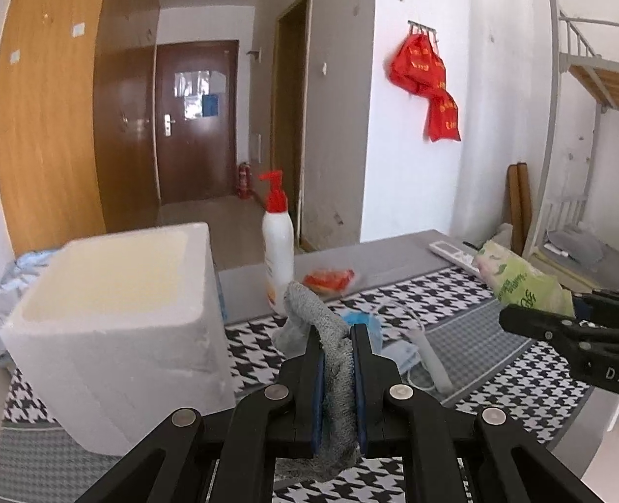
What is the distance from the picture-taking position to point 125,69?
4.687 feet

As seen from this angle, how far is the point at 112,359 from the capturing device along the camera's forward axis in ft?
0.522

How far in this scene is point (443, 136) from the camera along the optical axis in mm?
1440

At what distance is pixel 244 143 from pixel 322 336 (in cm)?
387.1

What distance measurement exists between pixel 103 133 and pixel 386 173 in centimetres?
145.4

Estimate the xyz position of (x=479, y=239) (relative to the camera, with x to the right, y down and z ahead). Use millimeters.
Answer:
(1317, -93, 2090)

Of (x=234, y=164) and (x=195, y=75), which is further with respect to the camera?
(x=234, y=164)

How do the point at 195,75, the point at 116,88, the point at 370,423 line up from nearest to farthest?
the point at 370,423 → the point at 116,88 → the point at 195,75

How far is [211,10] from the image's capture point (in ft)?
8.810

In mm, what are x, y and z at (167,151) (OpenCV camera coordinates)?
(-1742, -1210, 3258)

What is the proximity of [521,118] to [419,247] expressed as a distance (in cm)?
206.9

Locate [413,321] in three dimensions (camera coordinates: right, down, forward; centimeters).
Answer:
(14.9, 10.3, 41.3)

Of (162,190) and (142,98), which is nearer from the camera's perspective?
(142,98)

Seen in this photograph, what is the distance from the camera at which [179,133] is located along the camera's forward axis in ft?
10.620

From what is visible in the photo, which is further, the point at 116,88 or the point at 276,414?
the point at 116,88

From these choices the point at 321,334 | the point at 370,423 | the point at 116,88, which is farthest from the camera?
the point at 116,88

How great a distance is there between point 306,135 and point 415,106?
0.854 meters

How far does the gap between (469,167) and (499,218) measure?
2.233 feet

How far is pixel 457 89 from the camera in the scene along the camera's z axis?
4.753ft

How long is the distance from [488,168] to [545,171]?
760mm

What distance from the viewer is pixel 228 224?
9.532 feet

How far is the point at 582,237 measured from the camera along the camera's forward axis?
1.263m

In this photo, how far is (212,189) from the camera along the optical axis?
3692 millimetres
